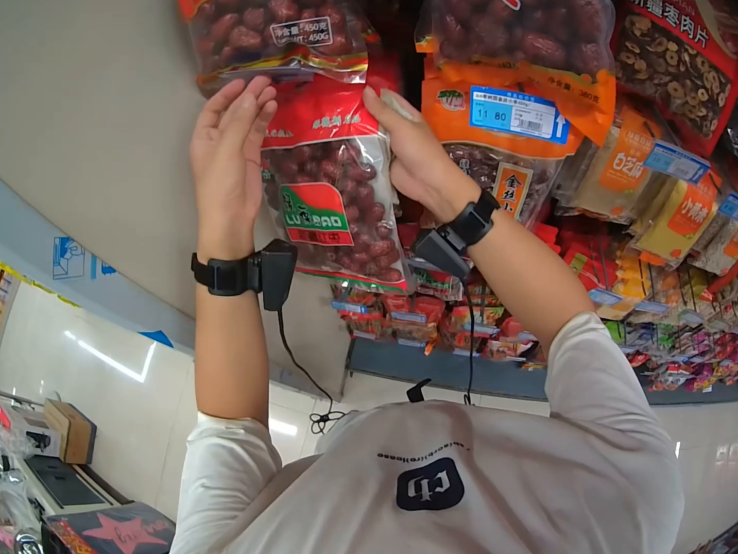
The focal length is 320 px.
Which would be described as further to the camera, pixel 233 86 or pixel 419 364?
pixel 419 364

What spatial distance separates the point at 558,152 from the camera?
0.334 meters

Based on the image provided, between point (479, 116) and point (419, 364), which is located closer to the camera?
point (479, 116)

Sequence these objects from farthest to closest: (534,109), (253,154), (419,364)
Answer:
(419,364), (253,154), (534,109)

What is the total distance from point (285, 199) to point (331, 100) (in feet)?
0.461

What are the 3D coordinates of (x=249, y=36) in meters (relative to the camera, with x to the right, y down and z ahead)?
(-0.101, -0.217, 0.208)

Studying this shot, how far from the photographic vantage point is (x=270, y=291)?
1.012ft

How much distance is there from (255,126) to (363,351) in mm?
1261

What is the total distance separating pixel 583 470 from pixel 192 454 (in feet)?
1.194

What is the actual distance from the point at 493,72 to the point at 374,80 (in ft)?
0.552

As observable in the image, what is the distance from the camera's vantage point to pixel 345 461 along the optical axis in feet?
0.933

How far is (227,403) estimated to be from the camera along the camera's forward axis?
0.301 metres

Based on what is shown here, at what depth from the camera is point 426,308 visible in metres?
0.955

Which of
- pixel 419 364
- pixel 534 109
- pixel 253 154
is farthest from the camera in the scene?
pixel 419 364

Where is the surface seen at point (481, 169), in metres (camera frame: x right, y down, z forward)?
(0.154, -0.145, 0.392)

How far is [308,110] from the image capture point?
316 mm

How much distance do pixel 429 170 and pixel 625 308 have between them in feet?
2.279

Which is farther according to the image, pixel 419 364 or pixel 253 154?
pixel 419 364

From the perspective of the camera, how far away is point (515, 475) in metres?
0.198

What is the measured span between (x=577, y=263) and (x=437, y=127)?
44.6 centimetres

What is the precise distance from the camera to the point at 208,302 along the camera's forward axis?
279mm

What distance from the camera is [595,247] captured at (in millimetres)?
555

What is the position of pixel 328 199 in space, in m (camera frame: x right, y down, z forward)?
(-0.045, -0.088, 0.351)
